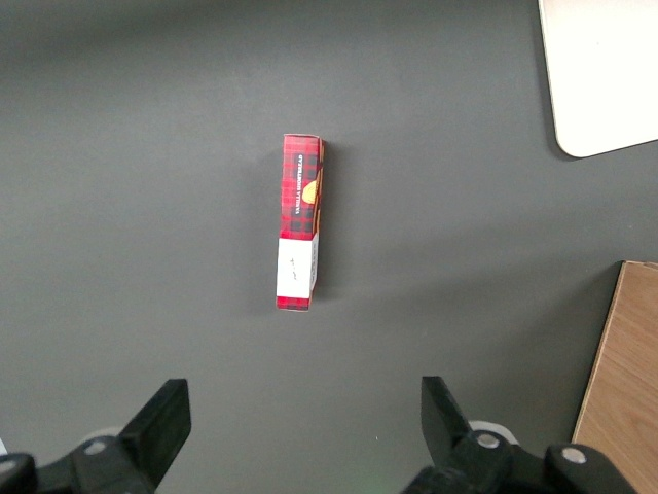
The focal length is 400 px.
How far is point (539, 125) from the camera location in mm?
528

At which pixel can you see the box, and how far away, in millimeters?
[299, 221], 474 millimeters

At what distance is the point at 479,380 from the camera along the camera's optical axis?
615 millimetres

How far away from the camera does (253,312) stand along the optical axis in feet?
2.00

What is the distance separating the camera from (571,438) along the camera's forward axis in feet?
2.07

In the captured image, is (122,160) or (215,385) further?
(215,385)

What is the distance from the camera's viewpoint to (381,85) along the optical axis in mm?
528

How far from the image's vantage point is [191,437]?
0.67 m

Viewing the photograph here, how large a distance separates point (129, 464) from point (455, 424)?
86mm

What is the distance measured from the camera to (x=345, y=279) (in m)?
0.59

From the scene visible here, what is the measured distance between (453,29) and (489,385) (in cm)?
51.2

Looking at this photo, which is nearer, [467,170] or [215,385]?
[467,170]

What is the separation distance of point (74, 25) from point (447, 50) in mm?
497

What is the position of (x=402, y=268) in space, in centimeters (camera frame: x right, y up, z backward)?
(10.3, -2.3, -58.2)

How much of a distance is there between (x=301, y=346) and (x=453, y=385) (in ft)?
0.80

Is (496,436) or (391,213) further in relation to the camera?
(391,213)

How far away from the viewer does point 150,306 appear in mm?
617

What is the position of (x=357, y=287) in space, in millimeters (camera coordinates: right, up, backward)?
(37, -52, -592)
